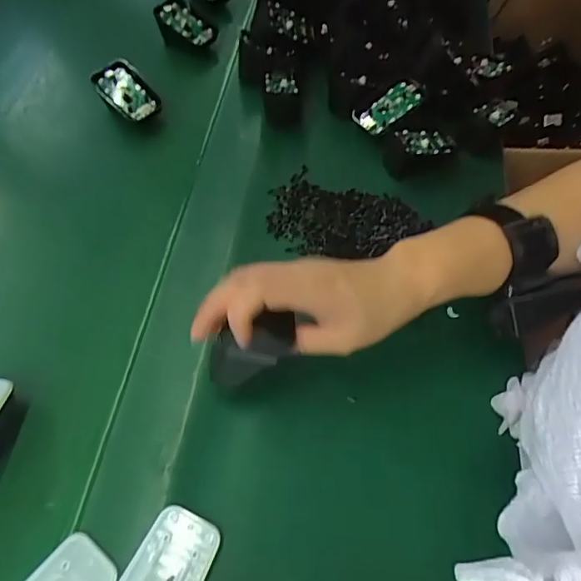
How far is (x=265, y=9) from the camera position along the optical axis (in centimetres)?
45.7

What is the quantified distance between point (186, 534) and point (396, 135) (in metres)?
0.362

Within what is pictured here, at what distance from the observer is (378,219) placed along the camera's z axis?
41.8 cm

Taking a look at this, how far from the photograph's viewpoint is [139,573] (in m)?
0.279

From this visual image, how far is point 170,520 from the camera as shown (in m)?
0.291

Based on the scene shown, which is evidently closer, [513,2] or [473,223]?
[473,223]

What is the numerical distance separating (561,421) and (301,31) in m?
0.447

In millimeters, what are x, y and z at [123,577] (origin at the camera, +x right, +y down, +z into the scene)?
(-99, 171, 278)

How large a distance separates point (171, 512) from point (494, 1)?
0.823 m

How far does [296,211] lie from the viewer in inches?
16.60

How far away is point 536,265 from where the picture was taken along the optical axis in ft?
1.095

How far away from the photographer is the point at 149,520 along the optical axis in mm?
295

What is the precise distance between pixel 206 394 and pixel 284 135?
259 mm

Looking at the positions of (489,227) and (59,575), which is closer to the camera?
(59,575)

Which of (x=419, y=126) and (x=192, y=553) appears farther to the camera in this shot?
(x=419, y=126)

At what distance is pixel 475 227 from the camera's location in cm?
32.6

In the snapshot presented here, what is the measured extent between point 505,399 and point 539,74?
2.442 feet

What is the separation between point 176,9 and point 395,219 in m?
0.343

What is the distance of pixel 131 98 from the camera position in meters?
0.465

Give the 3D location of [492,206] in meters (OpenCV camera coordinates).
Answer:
(0.146, -0.060, 0.337)

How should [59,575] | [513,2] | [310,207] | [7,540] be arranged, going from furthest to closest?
[513,2]
[310,207]
[7,540]
[59,575]

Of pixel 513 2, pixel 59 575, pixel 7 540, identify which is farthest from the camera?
pixel 513 2

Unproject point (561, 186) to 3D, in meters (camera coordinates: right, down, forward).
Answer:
(0.206, -0.079, 0.355)
